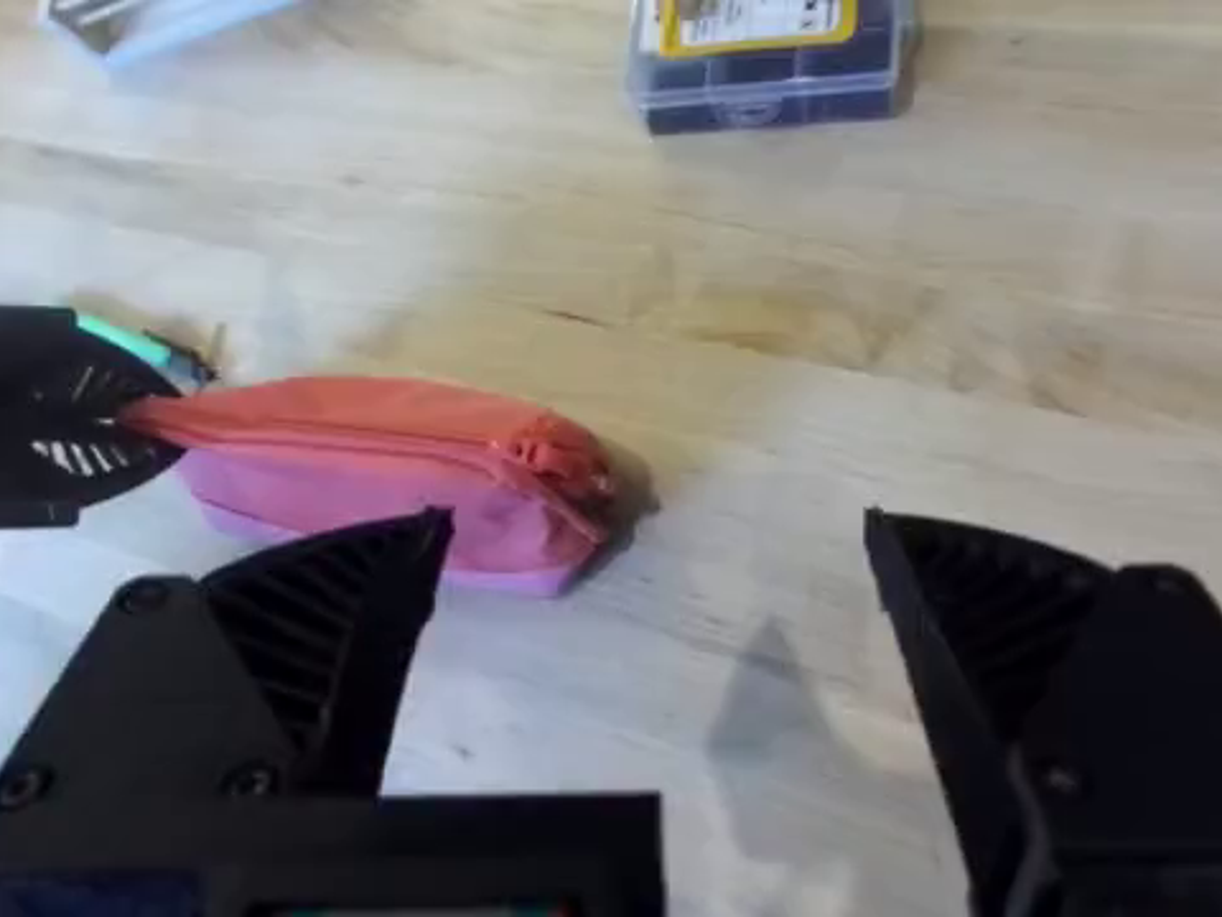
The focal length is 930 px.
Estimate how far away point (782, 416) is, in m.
0.419
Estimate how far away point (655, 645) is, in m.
0.406
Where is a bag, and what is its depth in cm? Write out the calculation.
Pixel: (324, 454)
Edge pixels: (123, 414), (607, 516)
Apparent size = √((607 − 123)² + (516 − 414)²) = 495 px
Actual size ≈ 21.3 cm
Distance = focal length × actual size ÷ apparent size = 930 × 21.3 ÷ 495 = 40.0 cm
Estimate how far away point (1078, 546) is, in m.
0.367
